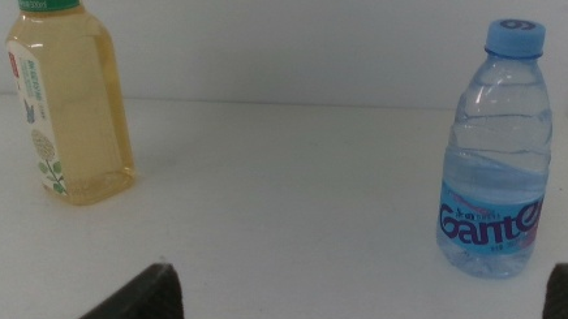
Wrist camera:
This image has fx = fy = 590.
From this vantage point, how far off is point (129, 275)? 39.1 cm
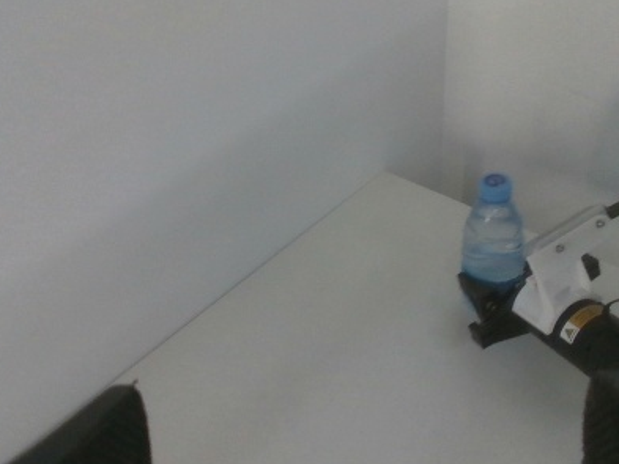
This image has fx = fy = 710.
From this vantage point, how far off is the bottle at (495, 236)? 68.5 cm
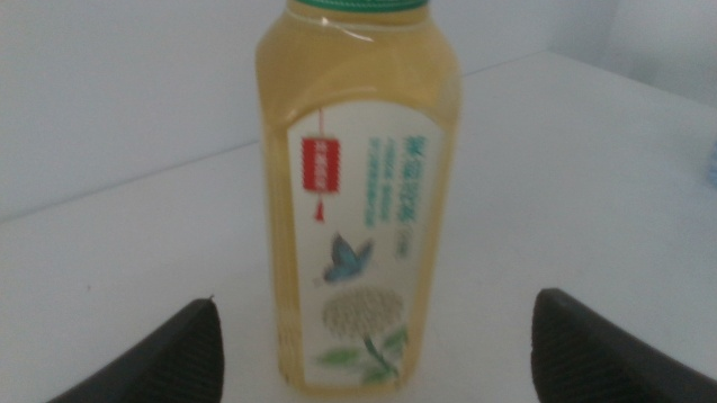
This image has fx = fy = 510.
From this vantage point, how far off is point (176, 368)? 9.3 cm
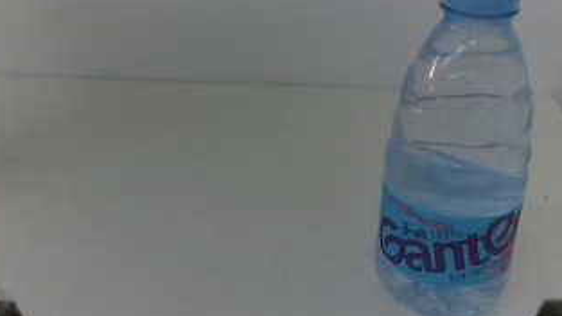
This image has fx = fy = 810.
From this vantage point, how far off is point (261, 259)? 43.3 cm
